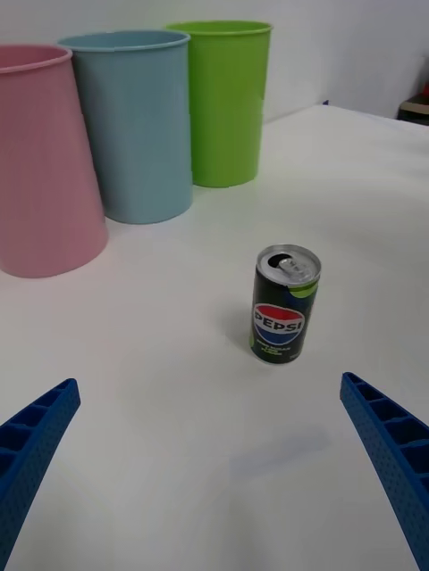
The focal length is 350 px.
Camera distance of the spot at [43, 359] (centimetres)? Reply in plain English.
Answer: Approximately 34.6 cm.
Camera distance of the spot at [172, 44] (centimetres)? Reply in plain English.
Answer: Approximately 39.6 cm.
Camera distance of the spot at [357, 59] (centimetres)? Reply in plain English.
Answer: Approximately 100.9 cm.
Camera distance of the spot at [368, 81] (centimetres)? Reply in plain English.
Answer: Approximately 112.1 cm.
